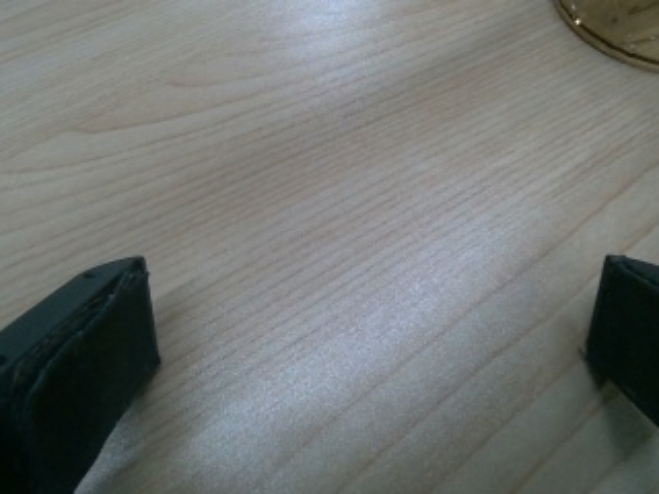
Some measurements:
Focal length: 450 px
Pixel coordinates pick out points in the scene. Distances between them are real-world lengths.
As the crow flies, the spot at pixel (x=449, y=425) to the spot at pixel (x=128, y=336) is 6 cm.
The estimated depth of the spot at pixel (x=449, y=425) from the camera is 9 cm.
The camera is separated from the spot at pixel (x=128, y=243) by 11 cm.
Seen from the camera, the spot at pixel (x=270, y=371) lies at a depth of 9 cm.
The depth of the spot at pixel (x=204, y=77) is 13 cm.
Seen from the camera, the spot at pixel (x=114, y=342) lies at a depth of 7 cm.
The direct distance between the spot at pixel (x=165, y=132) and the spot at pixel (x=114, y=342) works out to 7 cm.
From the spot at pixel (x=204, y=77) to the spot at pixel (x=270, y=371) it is 9 cm.
